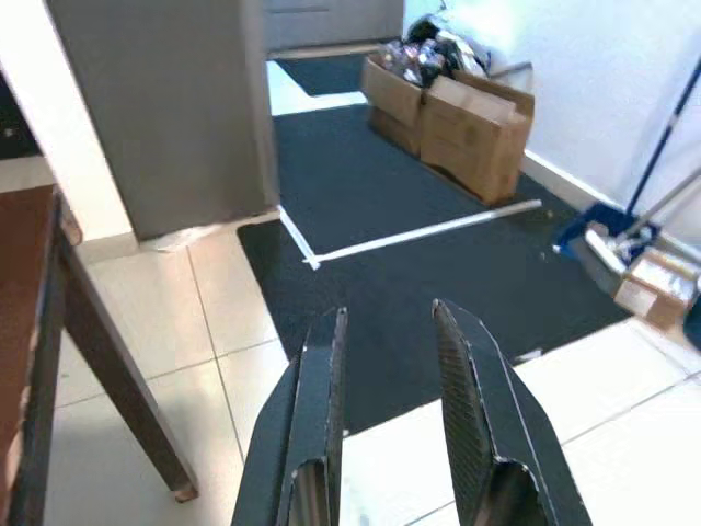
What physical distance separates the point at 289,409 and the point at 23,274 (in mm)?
403

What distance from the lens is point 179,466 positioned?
0.770 metres

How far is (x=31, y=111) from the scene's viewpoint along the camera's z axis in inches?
42.08

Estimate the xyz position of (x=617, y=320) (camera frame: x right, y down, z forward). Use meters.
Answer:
(0.723, 0.159, 1.213)

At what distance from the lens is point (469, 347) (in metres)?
0.084

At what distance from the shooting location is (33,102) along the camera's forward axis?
1.061m

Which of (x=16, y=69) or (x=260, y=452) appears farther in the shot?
(x=16, y=69)

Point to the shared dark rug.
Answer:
[362,219]

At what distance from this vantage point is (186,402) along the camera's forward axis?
39.07 inches

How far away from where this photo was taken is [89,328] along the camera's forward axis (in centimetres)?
53.0

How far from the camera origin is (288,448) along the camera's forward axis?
0.067 m

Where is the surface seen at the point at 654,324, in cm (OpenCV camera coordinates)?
(81.7, 17.0, 120.0)

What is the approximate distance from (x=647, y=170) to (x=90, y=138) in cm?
160.9

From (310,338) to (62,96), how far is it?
1.280 meters

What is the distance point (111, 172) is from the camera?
1230mm

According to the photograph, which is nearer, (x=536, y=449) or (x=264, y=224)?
(x=536, y=449)

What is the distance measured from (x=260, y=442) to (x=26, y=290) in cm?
38.3

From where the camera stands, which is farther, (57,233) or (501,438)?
(57,233)
